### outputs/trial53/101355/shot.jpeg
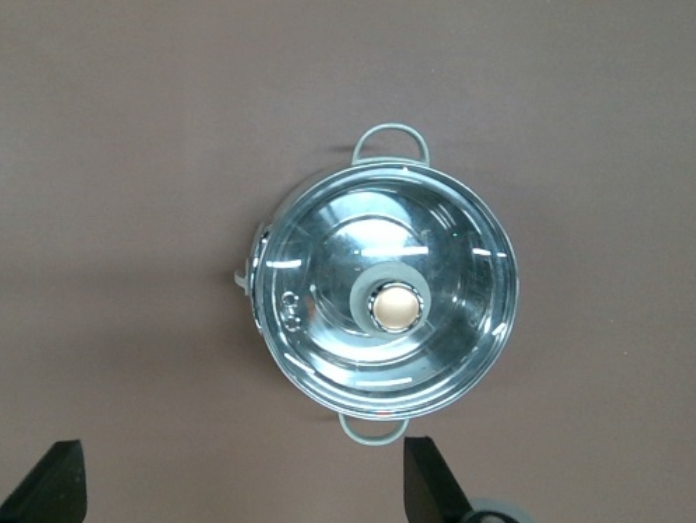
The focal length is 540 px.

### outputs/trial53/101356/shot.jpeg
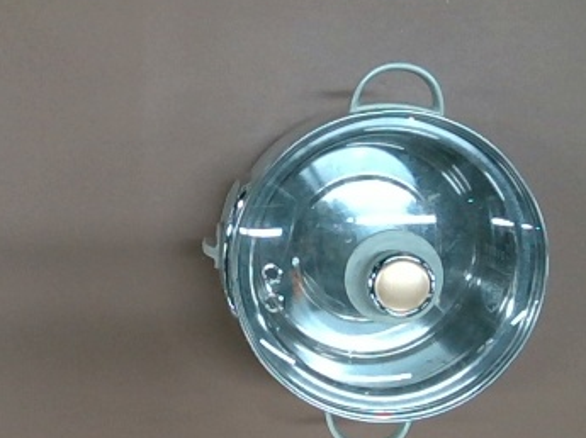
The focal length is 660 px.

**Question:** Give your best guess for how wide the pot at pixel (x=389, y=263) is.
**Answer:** Around 9.4 in across.

